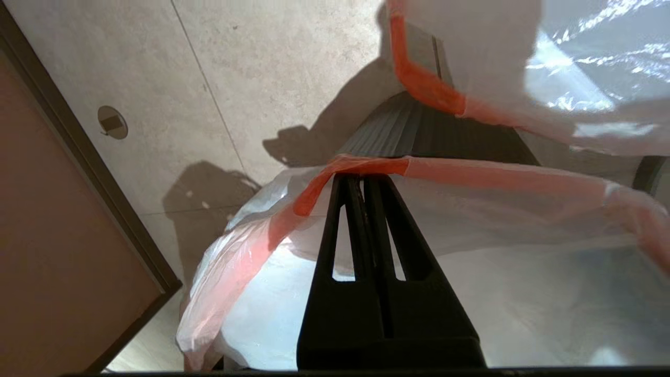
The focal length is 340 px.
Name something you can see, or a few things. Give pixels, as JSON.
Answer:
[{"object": "bin", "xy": [419, 131]}]

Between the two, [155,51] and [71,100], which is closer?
[155,51]

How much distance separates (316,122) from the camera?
0.44m

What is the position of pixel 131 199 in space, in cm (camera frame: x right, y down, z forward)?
(-41.2, 1.7, 67.1)

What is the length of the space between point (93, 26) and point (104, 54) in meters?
0.04

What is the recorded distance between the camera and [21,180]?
1.724ft

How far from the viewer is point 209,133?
1.691 feet

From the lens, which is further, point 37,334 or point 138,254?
point 138,254

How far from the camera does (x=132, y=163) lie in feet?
2.02

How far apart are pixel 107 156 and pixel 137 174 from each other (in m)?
0.07

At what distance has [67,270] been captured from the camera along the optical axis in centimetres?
57.4

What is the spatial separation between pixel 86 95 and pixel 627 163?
77.7 centimetres

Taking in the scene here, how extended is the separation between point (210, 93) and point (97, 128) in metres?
0.28

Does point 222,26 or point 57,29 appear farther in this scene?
point 57,29

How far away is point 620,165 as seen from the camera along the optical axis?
360mm

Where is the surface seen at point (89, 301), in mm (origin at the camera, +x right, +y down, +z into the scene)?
(-446, 199, 601)

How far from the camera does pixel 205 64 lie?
456 millimetres

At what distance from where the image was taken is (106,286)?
62.8 cm
